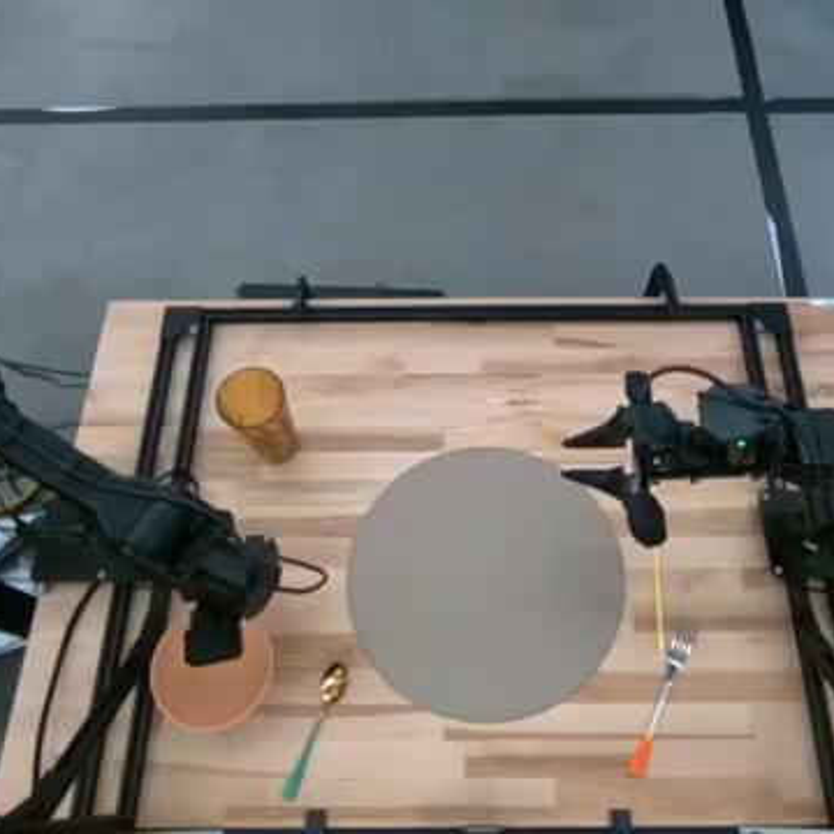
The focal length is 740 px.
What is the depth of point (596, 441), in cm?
83.6
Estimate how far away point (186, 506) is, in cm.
71.5
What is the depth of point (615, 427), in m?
0.810
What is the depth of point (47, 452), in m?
0.688
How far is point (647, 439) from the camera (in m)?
0.732
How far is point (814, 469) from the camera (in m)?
0.734
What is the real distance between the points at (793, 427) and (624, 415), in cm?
17.2
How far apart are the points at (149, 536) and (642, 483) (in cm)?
49.8
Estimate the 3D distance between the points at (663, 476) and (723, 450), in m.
0.081
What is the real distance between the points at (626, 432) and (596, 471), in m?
0.061
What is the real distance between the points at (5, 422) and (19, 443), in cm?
2.3
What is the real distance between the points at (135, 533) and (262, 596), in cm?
14.4
